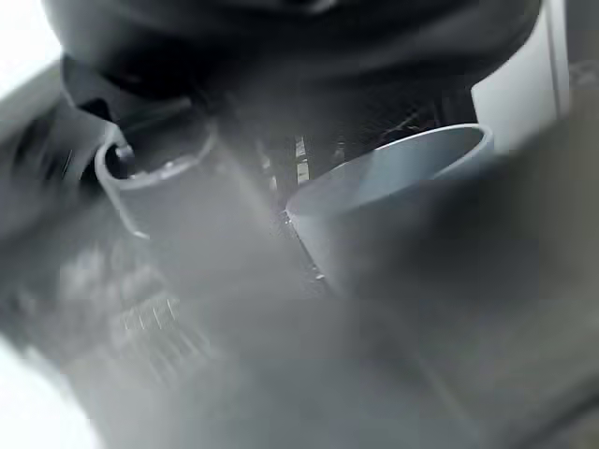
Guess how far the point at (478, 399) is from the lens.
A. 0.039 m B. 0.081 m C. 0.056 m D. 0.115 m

B. 0.081 m

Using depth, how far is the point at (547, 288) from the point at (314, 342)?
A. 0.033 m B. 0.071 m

B. 0.071 m

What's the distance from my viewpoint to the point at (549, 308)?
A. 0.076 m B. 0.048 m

A. 0.076 m

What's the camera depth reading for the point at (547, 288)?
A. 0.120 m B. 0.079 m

B. 0.079 m

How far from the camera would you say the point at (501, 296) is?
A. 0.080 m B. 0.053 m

A. 0.080 m

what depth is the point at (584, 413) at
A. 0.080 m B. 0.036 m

A. 0.080 m

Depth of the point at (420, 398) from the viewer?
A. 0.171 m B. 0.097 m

B. 0.097 m

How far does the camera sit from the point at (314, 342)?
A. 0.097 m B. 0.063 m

A. 0.097 m

